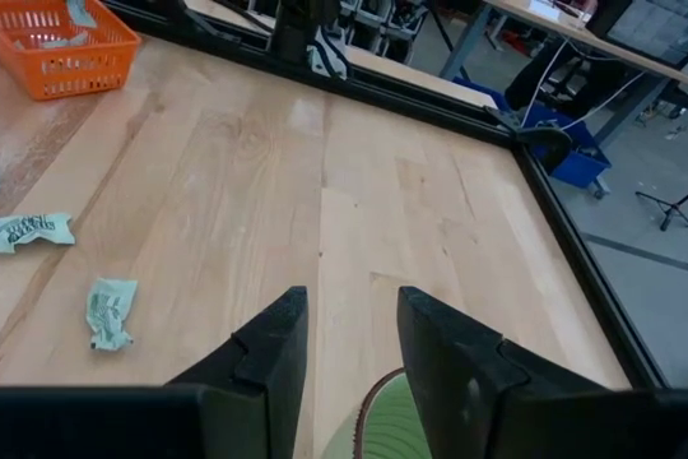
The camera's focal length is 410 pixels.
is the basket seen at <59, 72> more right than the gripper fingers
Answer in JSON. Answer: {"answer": false}
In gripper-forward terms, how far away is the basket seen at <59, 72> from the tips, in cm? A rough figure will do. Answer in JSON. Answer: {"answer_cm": 30}
